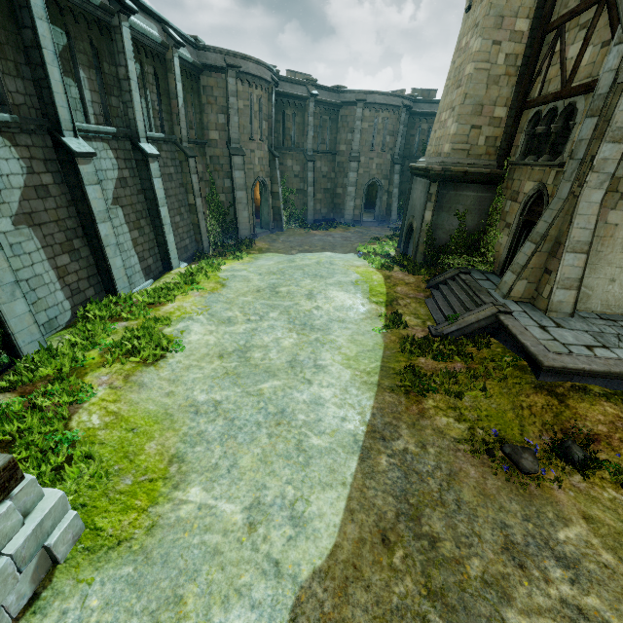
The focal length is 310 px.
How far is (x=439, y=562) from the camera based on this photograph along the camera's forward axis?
4.67 metres

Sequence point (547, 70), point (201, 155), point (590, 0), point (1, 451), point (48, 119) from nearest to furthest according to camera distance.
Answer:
point (1, 451), point (48, 119), point (590, 0), point (547, 70), point (201, 155)

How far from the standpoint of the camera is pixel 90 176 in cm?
964

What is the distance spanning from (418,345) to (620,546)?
5.85 metres

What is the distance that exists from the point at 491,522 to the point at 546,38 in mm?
16298

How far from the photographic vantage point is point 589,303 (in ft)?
33.8

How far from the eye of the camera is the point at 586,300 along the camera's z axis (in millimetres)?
10281

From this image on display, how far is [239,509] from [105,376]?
4720mm

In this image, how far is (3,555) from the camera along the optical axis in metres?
3.53

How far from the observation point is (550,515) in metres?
5.51

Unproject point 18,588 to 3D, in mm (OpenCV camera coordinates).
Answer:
(-3472, 3287, 3697)

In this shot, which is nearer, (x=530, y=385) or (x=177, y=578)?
(x=177, y=578)

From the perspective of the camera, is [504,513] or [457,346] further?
[457,346]

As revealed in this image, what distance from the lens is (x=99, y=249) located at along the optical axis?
1030 cm

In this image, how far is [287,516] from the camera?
513 cm

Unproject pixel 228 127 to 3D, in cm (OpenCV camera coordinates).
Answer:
(-499, -1106, 1867)

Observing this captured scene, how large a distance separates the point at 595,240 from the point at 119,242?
16.1 m

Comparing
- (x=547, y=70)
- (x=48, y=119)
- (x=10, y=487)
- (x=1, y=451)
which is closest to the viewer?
(x=10, y=487)

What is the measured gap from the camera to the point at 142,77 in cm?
1276

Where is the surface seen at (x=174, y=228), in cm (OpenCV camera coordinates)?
(-677, -412, 1542)

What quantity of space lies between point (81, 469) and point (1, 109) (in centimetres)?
881

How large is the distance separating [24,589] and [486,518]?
22.1 ft

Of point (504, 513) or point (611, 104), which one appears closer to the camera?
point (504, 513)
